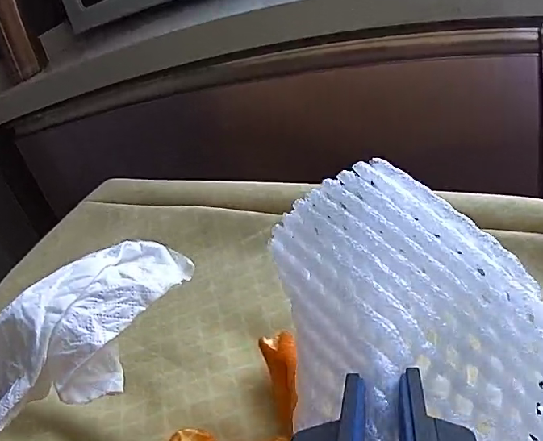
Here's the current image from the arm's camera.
### distance from camera to point x=99, y=328, in cm?
15.6

### Say which is more distant from the camera: point x=265, y=276 or point x=305, y=48.
point x=305, y=48

### Point x=315, y=212 is how far from the camera, in cm?
15.7

### Tell me the distance between point x=265, y=276 and point x=315, y=212. Use cm.
11.0

### Checking: how far is point x=99, y=328 from point x=281, y=114, in cm?
41.1

### I need to know which is nearer the camera, point x=281, y=114 or point x=332, y=343.
point x=332, y=343

### Estimate the distance from the camera to point x=230, y=60. Use cm.
51.7

